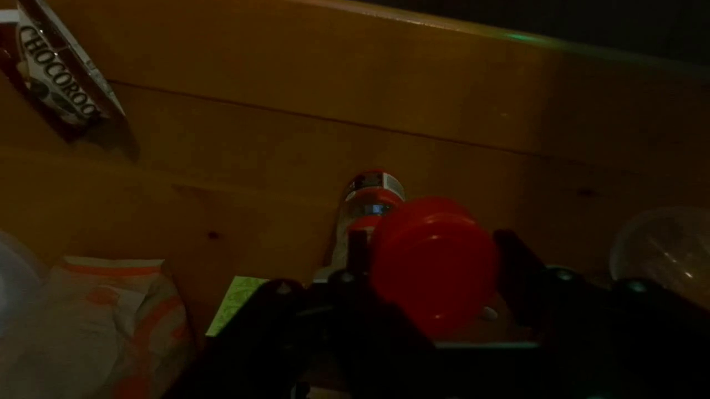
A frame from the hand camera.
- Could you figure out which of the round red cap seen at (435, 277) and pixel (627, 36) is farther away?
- pixel (627, 36)
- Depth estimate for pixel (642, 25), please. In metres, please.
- 0.309 metres
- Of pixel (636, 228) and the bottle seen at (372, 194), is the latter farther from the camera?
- no
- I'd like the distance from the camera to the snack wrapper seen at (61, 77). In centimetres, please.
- 28.4 centimetres
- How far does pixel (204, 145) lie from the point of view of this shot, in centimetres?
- 33.7 centimetres
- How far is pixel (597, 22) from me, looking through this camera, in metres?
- 0.318 metres
